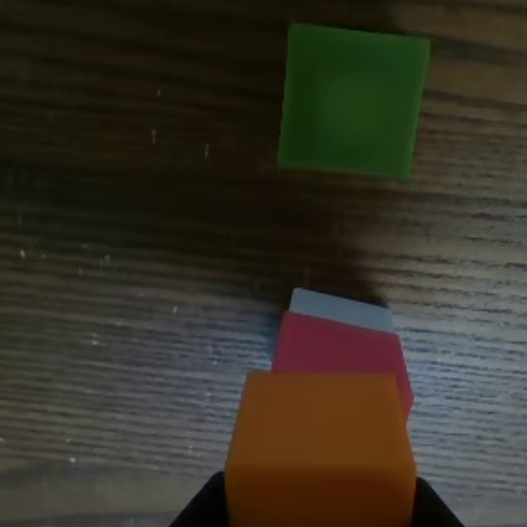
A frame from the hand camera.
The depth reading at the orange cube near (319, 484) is 8 centimeters.
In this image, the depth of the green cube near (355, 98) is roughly 11 centimeters.
